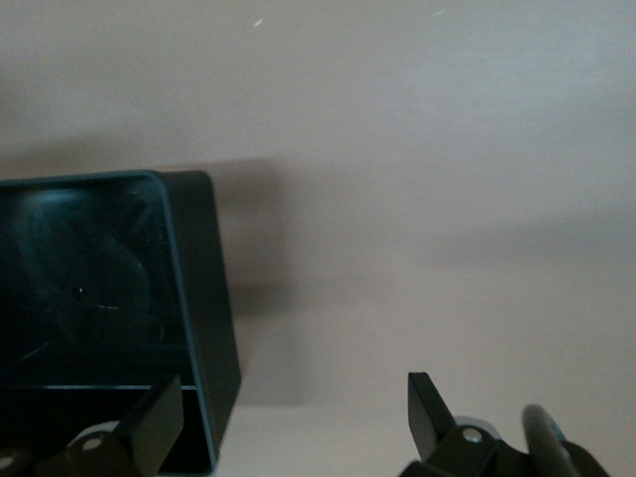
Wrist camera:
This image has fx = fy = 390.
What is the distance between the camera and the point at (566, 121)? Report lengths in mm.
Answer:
Around 287 millimeters.
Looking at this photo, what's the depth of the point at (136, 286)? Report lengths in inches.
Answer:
Around 13.6 inches.
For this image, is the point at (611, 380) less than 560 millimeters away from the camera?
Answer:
Yep.
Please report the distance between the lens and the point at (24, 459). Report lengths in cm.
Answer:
Around 9.8 centimeters.
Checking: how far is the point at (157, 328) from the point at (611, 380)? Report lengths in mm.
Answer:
Around 411 millimeters.
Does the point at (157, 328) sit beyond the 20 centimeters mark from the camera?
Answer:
Yep.
